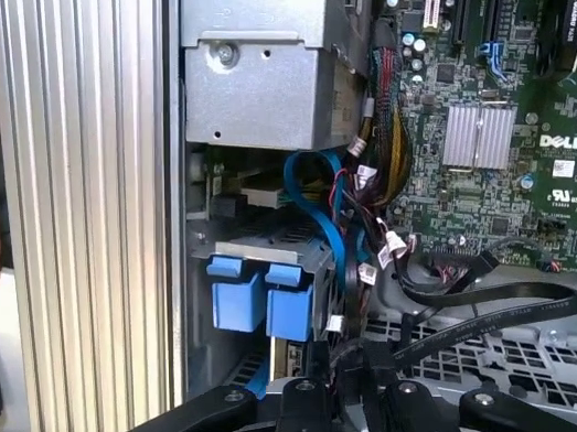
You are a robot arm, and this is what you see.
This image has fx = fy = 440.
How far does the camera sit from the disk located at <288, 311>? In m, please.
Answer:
Approximately 0.222 m.
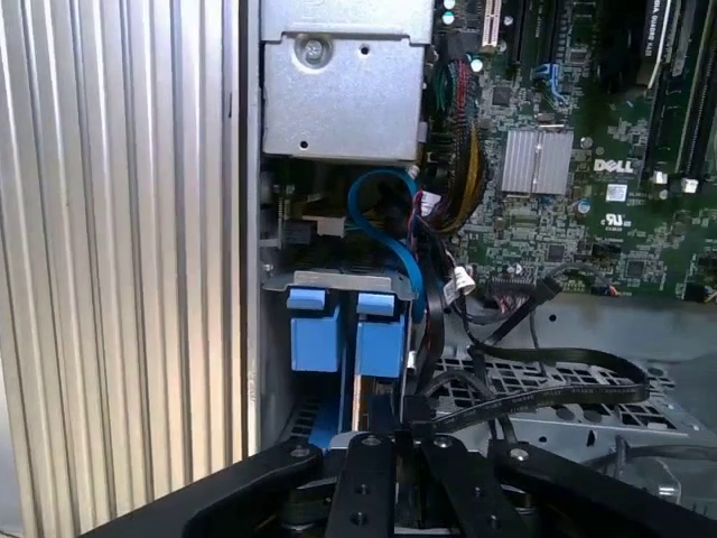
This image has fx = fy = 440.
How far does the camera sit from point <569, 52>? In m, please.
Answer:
Approximately 0.291 m.
